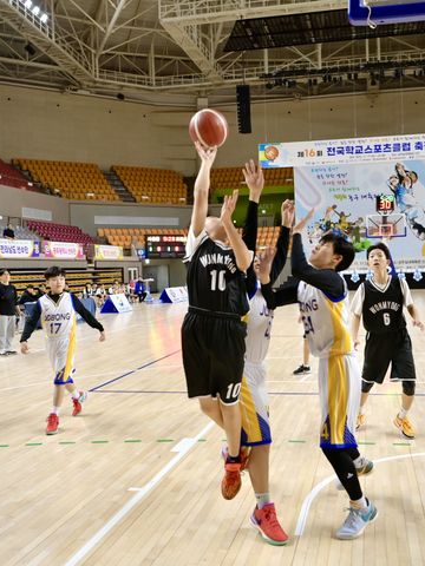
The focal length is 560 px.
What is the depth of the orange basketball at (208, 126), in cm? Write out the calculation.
Endpoints: (208, 108), (208, 147)
Actual size ~ 22.8 cm
Apparent size = 147 - 108 = 39 px
Distance from the camera = focal length * actual size / apparent size = 560 * 22.8 / 39 = 327.4 cm
